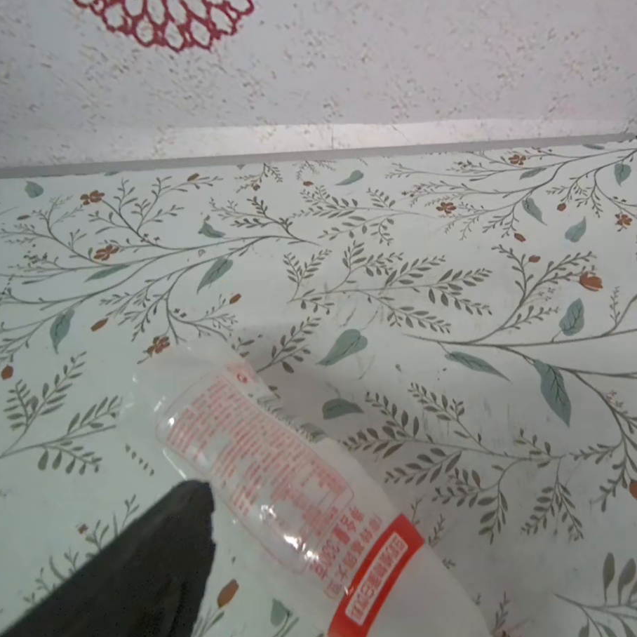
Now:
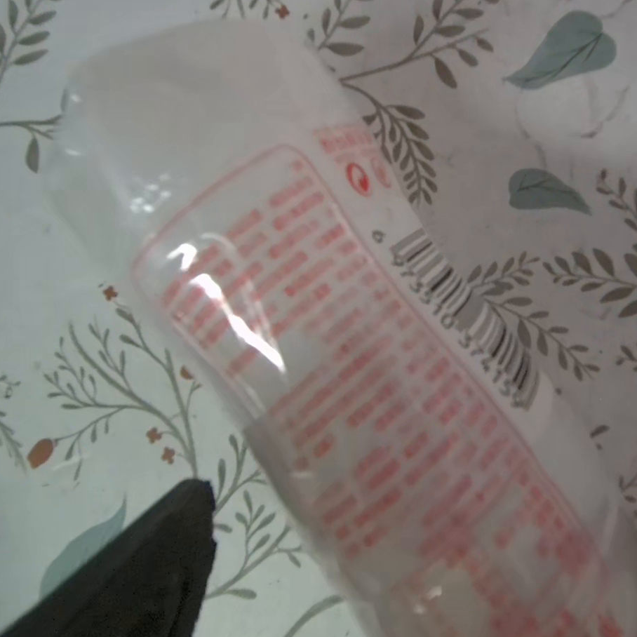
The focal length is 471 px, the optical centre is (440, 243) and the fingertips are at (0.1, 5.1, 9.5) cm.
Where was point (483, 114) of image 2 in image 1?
[307, 380]
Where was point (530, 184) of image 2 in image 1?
[333, 406]
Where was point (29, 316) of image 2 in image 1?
[19, 559]
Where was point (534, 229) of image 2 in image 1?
[336, 426]
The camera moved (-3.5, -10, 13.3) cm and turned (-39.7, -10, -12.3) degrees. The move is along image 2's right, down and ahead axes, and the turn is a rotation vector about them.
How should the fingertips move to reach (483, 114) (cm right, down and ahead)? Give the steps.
Match in image 1: (307, 380)
Lens distortion: small, but non-square pixels can throw off triangulation
Depth by eye ≈ 13.8 cm
Right of the camera ≈ 1.3 cm
Down from the camera ≈ -3.5 cm
Offset = (right, down, depth) - fingertips = (1.3, -3.5, 13.8) - (0.1, 5.1, 9.5) = (1.2, -8.6, 4.3) cm
If I closed now, would that point be between the fingertips? no
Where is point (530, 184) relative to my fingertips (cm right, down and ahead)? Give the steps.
Match in image 1: (333, 406)
Lens distortion: small, but non-square pixels can throw off triangulation
Depth by eye ≈ 13.5 cm
Right of the camera = (x - centre x) * depth / focal length = (530 - 440) * 13.5 / 471 = 2.6 cm
Down from the camera = (y - centre y) * depth / focal length = (184 - 243) * 13.5 / 471 = -1.7 cm
Offset = (right, down, depth) - fingertips = (2.6, -1.7, 13.5) - (0.1, 5.1, 9.5) = (2.5, -6.8, 4.0) cm
If I closed now, would that point be between the fingertips? no
